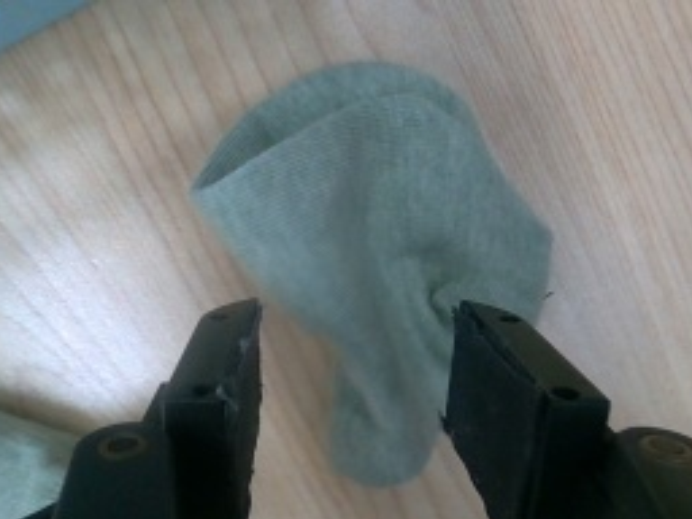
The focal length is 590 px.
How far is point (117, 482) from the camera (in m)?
0.06
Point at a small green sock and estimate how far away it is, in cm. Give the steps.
Position in the image: (363, 204)
Edges: (290, 312), (514, 193)
Size in the image = √((514 - 290)² + (312 - 193)²) = 254 px
Physical size ≈ 6.2 cm
Distance = focal length × physical size / size in the image = 590 × 6.2 / 254 = 14.4 cm
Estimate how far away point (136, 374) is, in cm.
14.8
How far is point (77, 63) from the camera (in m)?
0.14
